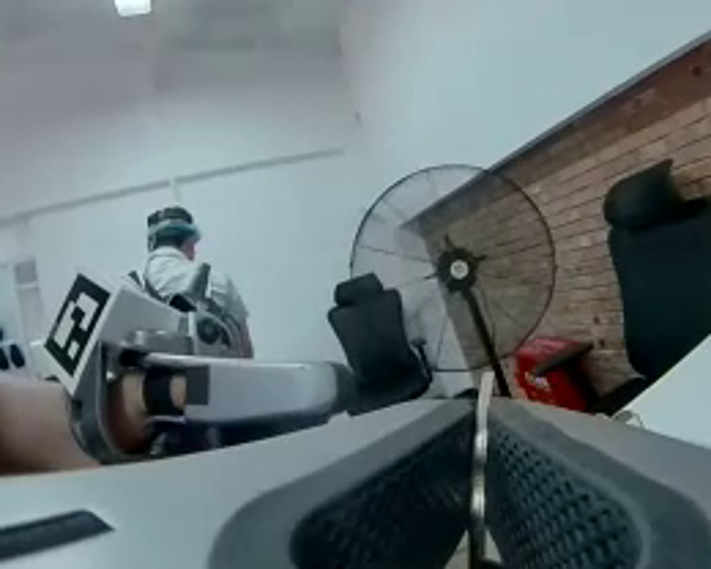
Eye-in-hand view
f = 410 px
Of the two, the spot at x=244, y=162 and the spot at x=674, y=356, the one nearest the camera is the spot at x=674, y=356.
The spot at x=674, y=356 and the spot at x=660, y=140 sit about 0.72 m from each other.
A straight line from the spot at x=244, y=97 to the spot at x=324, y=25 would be 0.86 m long.
